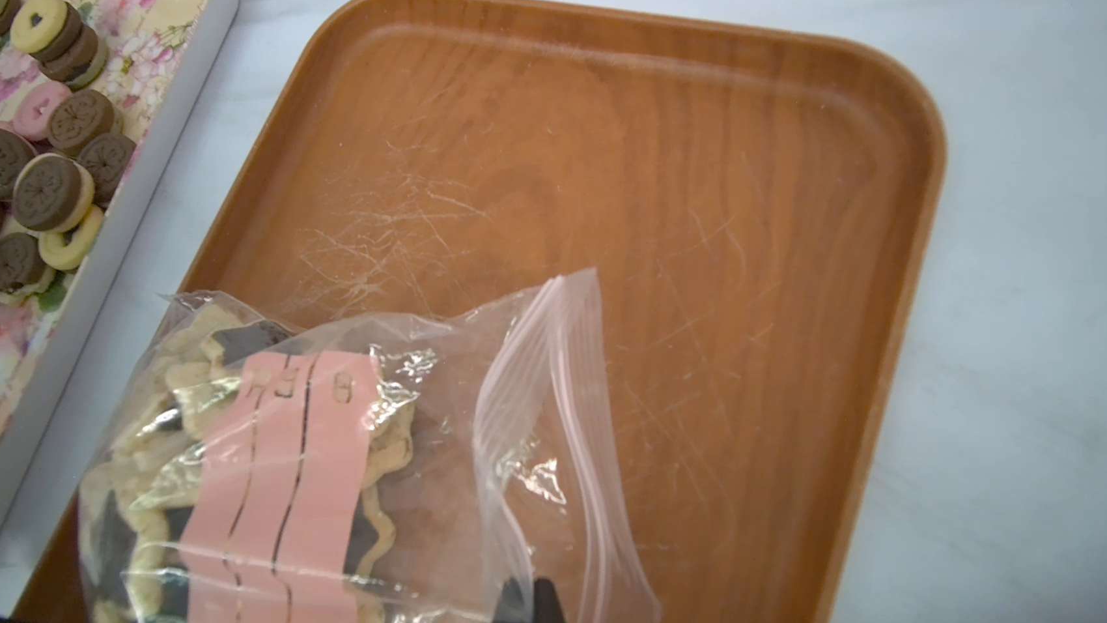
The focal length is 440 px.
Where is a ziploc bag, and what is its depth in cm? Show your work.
Position in the image: (327, 481)
Opposite edges: (80, 550), (626, 518)
Size in pixels = sqrt((626 - 80)**2 + (550 - 518)**2) = 547 px
Actual size ~ 13.6 cm
Depth = focal length * actual size / size in pixels = 440 * 13.6 / 547 = 10.9 cm
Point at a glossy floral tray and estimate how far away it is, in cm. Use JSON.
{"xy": [157, 38], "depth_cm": 21.2}
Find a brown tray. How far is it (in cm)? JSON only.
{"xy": [491, 144], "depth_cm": 15.7}
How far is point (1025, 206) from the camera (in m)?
0.119
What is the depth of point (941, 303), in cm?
11.8
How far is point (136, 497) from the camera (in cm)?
10.4
